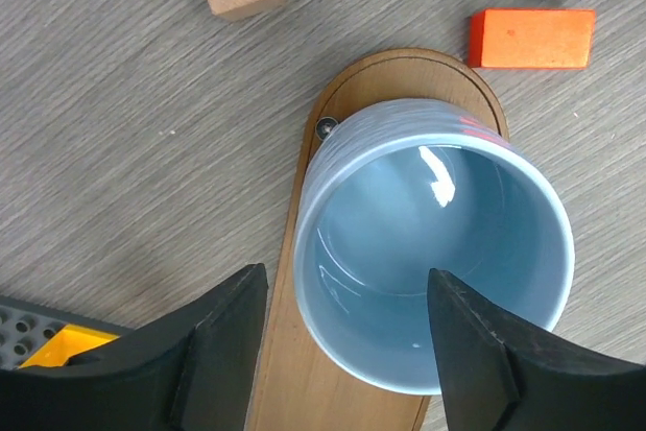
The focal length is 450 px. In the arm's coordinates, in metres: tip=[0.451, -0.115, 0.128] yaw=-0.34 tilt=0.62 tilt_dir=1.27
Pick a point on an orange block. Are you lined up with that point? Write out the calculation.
Orange block: pixel (520, 38)
Going straight down, the gripper lands at: (348, 217)
Gap right in the image ≈ 0.078 m
Gap up in the image ≈ 0.084 m
Image right, in the arm's axes = (cos(yaw), sin(yaw)) = (cos(-0.34), sin(-0.34)) = (0.943, -0.333)
Image up, in the arm's axes = (-sin(yaw), cos(yaw)) = (0.333, 0.943)
Move = gap right × image right + gap up × image up = 0.078 × (0.943, -0.333) + 0.084 × (0.333, 0.943) = (0.102, 0.053) m
Goal = tip + move = (0.451, -0.115) + (0.102, 0.053) = (0.553, -0.062) m
Distance to move = √(0.102² + 0.053²) = 0.115 m
Lined up (within 0.02 m)? 0.115 ≥ 0.02, so no
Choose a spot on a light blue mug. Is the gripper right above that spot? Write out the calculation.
Light blue mug: pixel (425, 199)
Going straight down, the gripper lands at: (348, 217)
Gap right in the image ≈ 0.037 m
Gap up in the image ≈ 0.008 m
Image right, in the arm's axes = (cos(yaw), sin(yaw)) = (cos(-0.34), sin(-0.34)) = (0.943, -0.333)
Image up, in the arm's axes = (-sin(yaw), cos(yaw)) = (0.333, 0.943)
Move = gap right × image right + gap up × image up = 0.037 × (0.943, -0.333) + 0.008 × (0.333, 0.943) = (0.038, -0.005) m
Goal = tip + move = (0.451, -0.115) + (0.038, -0.005) = (0.489, -0.120) m
Distance to move = √(0.038² + (-0.005)²) = 0.038 m
Lined up (within 0.02 m)? 0.038 ≥ 0.02, so no
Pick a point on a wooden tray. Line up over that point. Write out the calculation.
Wooden tray: pixel (326, 422)
Going straight down, the gripper lands at: (348, 217)
Gap right in the image ≈ -0.013 m
Gap up in the image ≈ -0.130 m
Image right, in the arm's axes = (cos(yaw), sin(yaw)) = (cos(-0.34), sin(-0.34)) = (0.943, -0.333)
Image up, in the arm's axes = (-sin(yaw), cos(yaw)) = (0.333, 0.943)
Move = gap right × image right + gap up × image up = -0.013 × (0.943, -0.333) + (-0.130) × (0.333, 0.943) = (-0.056, -0.118) m
Goal = tip + move = (0.451, -0.115) + (-0.056, -0.118) = (0.395, -0.233) m
Distance to move = √((-0.056)² + (-0.118)²) = 0.131 m
Already lined up (within 0.02 m)? 0.131 ≥ 0.02, so no
